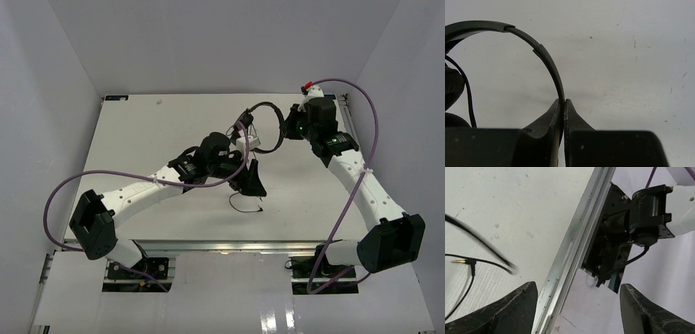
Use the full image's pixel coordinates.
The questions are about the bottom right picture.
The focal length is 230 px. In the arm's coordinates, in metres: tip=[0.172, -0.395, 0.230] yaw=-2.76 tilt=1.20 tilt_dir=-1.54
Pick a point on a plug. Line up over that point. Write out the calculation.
Plug: at (459, 261)
Spot straight below the gripper: (478, 296)
Gap right in the image: about -0.028 m
Gap up in the image: about 0.045 m
Image right, in the arm's axes = (cos(yaw), sin(yaw)) = (cos(-2.76), sin(-2.76)) = (-0.928, -0.372)
Image up, in the arm's axes = (-sin(yaw), cos(yaw)) = (0.372, -0.928)
Move = gap right * image right + gap up * image up = -0.028 * (-0.928, -0.372) + 0.045 * (0.372, -0.928) = (0.043, -0.031) m
Goal = tip + move = (0.172, -0.395) + (0.043, -0.031) = (0.215, -0.426) m
Distance to move = sqrt(0.043^2 + (-0.031)^2) = 0.053 m
Lined up before moving (within 0.02 m)? 0.053 >= 0.02, so no
